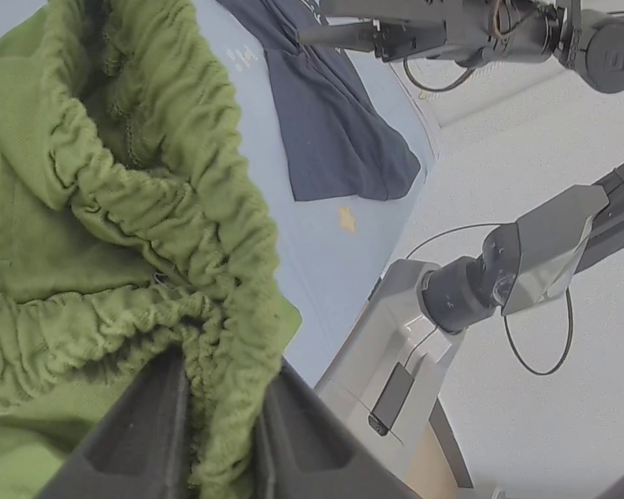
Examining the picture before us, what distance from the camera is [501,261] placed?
1.249 feet

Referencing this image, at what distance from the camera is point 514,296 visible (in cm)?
37.3

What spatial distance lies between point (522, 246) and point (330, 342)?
232 millimetres

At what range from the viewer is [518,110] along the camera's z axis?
0.642 metres

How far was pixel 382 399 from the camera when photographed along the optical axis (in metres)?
0.384

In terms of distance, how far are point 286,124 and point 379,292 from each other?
25.2 centimetres

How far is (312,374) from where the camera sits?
0.360 metres

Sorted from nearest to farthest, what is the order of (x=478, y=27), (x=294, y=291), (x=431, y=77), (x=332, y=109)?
(x=478, y=27), (x=294, y=291), (x=332, y=109), (x=431, y=77)

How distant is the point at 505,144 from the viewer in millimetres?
694

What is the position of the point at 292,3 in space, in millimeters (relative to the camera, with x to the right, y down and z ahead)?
(-11, -368, 432)

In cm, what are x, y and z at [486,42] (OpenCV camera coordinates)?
(13.1, -13.4, 20.6)

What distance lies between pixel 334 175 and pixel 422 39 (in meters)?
0.239

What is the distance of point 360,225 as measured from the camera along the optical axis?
0.464 meters

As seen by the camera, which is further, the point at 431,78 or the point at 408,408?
the point at 431,78

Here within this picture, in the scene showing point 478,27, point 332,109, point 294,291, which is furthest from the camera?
point 332,109

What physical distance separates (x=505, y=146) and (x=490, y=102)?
98 mm

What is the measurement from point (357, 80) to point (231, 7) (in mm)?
246

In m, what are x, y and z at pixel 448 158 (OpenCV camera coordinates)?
(0.308, -0.188, 0.738)

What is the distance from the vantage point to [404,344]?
1.436ft

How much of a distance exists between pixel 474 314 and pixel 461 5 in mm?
347

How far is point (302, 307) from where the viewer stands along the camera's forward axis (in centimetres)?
36.3

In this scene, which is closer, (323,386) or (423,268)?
(323,386)

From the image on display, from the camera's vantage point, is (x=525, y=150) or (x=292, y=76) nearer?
(x=292, y=76)
